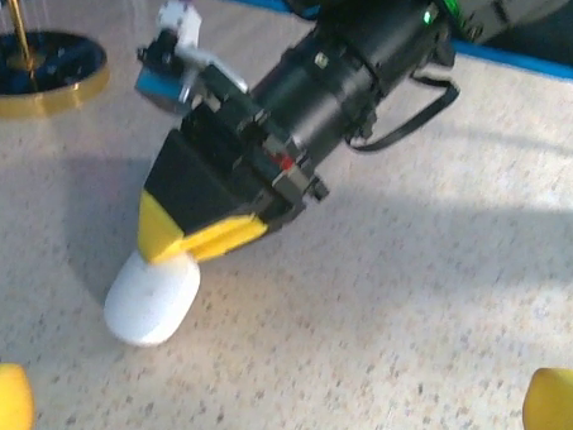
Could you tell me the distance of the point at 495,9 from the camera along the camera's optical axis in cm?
22.9

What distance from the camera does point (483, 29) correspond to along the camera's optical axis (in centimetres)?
23.6

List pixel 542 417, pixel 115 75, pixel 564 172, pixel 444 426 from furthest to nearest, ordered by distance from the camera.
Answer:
pixel 115 75 → pixel 564 172 → pixel 444 426 → pixel 542 417

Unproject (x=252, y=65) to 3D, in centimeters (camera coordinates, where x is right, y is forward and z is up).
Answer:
(-3.9, 55.3, 16.9)

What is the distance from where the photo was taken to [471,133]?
1.577 feet

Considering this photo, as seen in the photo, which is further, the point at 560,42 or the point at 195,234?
the point at 560,42

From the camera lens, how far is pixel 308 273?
1.079 feet

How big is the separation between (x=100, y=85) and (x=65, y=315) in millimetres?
274

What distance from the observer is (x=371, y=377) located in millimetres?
276

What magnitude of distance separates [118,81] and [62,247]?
237 mm

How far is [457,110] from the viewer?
51.3cm

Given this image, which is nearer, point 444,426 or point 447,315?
point 444,426

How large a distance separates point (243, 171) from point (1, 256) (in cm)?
18.7

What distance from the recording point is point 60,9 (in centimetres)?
62.9

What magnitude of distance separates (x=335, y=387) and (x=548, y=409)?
19.5cm

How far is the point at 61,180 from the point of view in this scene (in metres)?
0.377

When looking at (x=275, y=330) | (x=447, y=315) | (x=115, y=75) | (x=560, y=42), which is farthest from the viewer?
(x=560, y=42)

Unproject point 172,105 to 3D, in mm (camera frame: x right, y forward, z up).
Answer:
(-69, 297, 67)

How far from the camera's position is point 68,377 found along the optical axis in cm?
25.8

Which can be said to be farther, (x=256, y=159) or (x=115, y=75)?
(x=115, y=75)

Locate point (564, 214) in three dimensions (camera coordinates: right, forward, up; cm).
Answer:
(22.3, 40.0, 0.1)

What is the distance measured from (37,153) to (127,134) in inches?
2.96

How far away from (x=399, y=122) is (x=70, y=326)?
1.144 feet
